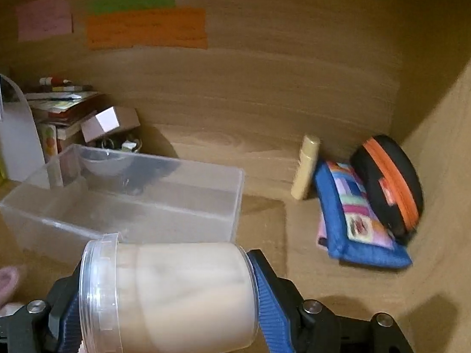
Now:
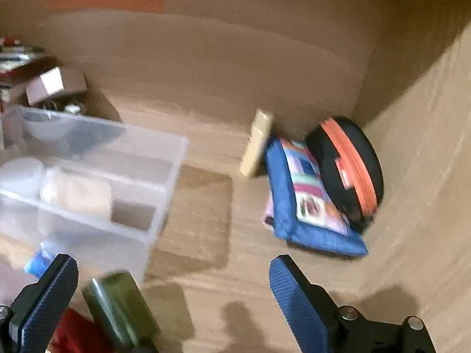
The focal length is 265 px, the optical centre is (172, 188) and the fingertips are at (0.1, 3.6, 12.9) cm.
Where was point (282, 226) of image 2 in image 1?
[335, 246]
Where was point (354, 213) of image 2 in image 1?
[398, 228]
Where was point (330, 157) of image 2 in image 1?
[374, 176]
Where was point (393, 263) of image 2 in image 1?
[436, 272]
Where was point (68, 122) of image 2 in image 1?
[126, 158]
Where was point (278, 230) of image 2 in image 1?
[331, 250]
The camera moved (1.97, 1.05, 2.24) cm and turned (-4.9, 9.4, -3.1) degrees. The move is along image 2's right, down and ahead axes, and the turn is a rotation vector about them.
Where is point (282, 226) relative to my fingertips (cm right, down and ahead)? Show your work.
In image 1: (335, 246)
Lens distortion: too large to triangulate
Estimated depth ≈ 25.0 cm
Right of the camera ≈ 11.2 cm
Down from the camera ≈ 3.8 cm
Offset = (right, down, depth) − fingertips = (11.2, 3.8, 25.0) − (0.1, 3.6, 12.9) = (11.1, 0.2, 12.1) cm
If I closed now, would that point be between the fingertips? no
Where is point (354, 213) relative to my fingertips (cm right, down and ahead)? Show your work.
In image 1: (398, 228)
Lens distortion: too large to triangulate
Estimated depth ≈ 23.8 cm
Right of the camera ≈ 19.9 cm
Down from the camera ≈ 2.7 cm
Offset = (right, down, depth) − fingertips = (19.9, 2.7, 23.8) − (0.1, 3.6, 12.9) = (19.8, -0.9, 10.9) cm
If I closed now, would that point be between the fingertips? no
